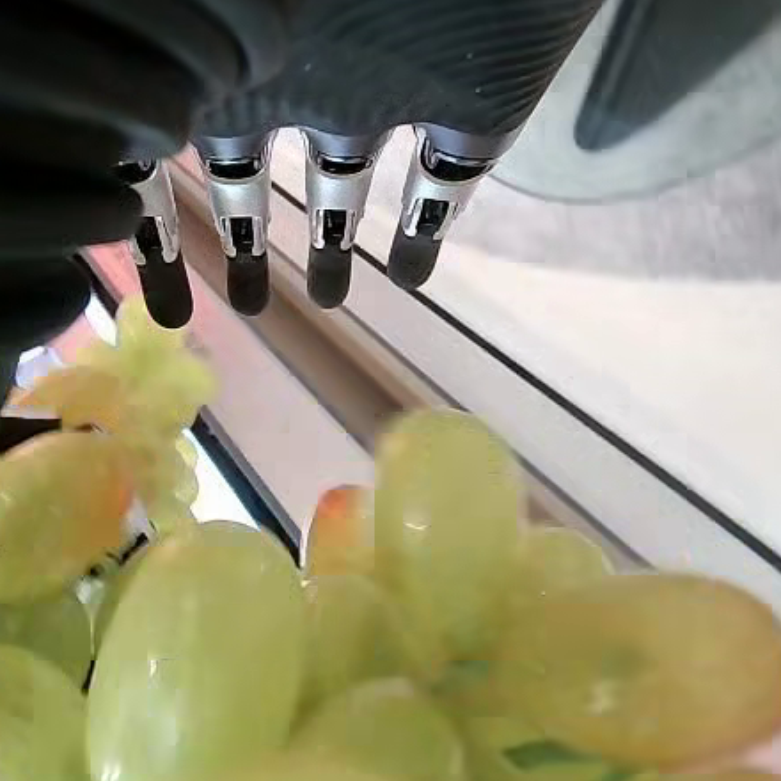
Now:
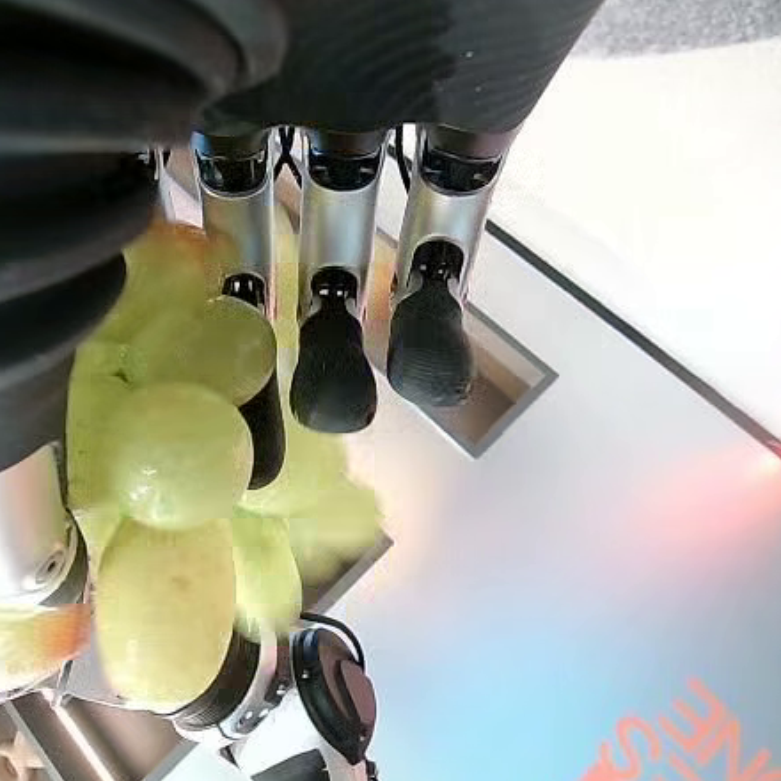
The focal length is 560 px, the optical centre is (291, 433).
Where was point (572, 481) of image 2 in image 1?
hidden
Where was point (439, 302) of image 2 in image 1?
moved
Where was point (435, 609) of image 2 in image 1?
out of view
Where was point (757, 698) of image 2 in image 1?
out of view
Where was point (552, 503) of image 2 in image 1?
hidden
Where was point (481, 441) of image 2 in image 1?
hidden
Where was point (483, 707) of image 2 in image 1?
out of view
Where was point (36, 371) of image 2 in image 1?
on the gripper
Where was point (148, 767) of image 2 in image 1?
out of view
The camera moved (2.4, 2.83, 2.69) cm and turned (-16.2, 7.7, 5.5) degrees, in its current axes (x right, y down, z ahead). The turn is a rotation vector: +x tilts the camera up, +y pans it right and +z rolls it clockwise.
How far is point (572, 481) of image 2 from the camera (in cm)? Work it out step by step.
In image 1: hidden, so can't triangulate
Depth ≈ 125.7 cm
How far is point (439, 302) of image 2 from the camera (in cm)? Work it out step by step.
In image 1: it moved, so can't triangulate
Depth ≈ 12.8 cm
